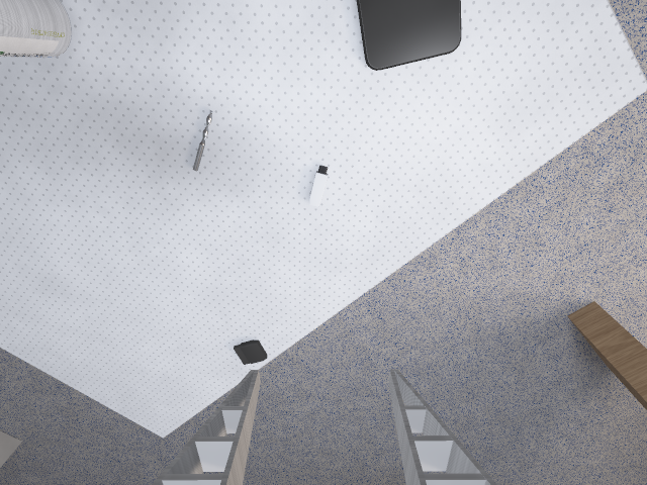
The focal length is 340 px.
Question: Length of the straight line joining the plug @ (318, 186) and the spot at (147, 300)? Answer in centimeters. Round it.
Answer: 25 cm

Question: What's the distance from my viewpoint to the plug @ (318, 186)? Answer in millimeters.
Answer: 329 mm

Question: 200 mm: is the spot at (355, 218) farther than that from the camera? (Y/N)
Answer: Y

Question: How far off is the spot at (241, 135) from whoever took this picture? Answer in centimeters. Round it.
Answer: 32 cm

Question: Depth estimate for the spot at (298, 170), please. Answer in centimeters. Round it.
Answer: 33 cm

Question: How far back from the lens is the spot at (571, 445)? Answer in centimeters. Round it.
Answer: 153 cm

